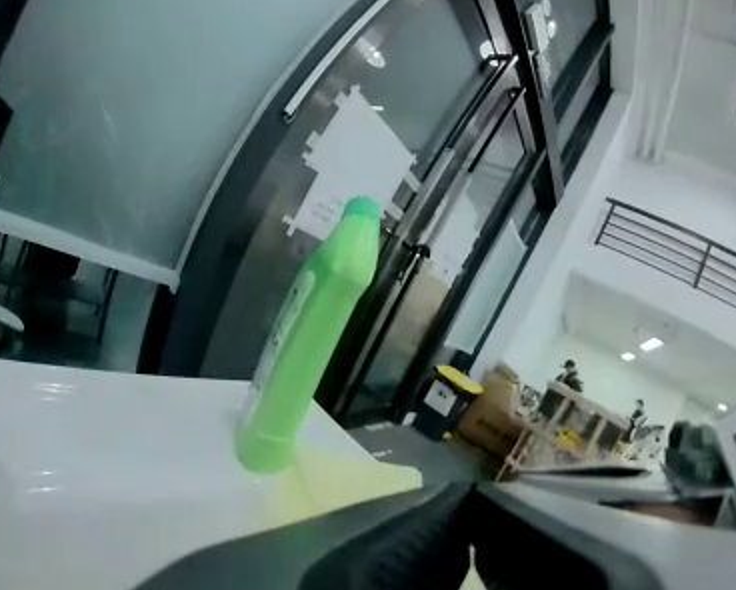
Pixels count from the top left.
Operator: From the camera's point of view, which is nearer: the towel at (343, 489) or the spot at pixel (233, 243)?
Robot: The towel at (343, 489).
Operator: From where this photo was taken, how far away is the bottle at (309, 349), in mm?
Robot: 222 mm.
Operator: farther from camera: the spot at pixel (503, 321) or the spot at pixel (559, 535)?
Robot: The spot at pixel (503, 321).
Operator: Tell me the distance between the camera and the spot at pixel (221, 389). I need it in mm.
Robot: 301 mm.
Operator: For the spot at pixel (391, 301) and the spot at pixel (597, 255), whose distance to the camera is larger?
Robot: The spot at pixel (597, 255).
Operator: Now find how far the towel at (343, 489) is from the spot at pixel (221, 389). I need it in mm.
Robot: 162 mm.
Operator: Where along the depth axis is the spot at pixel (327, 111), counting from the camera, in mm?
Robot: 1035 mm.
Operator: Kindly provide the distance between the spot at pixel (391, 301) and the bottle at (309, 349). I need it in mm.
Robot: 1446 mm.
